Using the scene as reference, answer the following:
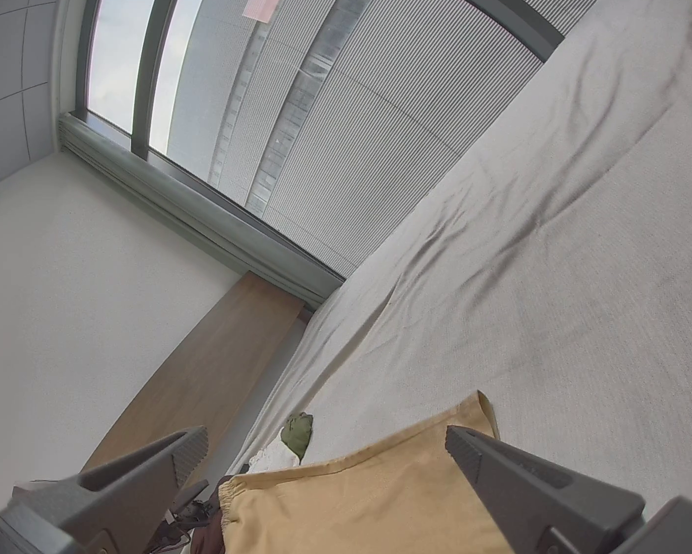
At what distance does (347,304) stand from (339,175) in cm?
59.7

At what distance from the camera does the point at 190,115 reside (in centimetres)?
113.3

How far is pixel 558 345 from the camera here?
15.5 centimetres

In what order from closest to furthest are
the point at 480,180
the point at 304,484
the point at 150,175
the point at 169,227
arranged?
the point at 304,484
the point at 480,180
the point at 150,175
the point at 169,227

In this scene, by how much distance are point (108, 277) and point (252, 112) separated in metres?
1.105

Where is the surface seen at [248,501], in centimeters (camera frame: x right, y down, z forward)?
(-15.2, 36.0, 30.2)

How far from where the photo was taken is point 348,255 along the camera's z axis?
133.5cm

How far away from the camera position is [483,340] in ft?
0.758

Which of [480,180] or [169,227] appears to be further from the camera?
[169,227]

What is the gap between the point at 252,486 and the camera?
0.332 metres

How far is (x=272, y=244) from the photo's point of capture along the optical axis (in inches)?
50.80

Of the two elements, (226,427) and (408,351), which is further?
(226,427)

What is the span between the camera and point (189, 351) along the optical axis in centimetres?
98.8

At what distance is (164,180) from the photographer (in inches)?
47.22

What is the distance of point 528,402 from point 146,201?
1857 millimetres

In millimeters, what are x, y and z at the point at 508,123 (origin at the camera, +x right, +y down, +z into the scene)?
(419, -397, 548)

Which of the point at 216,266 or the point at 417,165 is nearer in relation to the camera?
the point at 417,165

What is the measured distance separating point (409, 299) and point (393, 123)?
2.653 ft

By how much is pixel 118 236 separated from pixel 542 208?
5.951 feet

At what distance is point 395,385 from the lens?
31.6cm

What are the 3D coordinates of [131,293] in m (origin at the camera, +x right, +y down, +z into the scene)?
(-1.080, 0.063, 1.034)

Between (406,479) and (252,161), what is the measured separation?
1.391 meters

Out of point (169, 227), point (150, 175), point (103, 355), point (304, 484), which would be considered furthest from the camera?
point (169, 227)
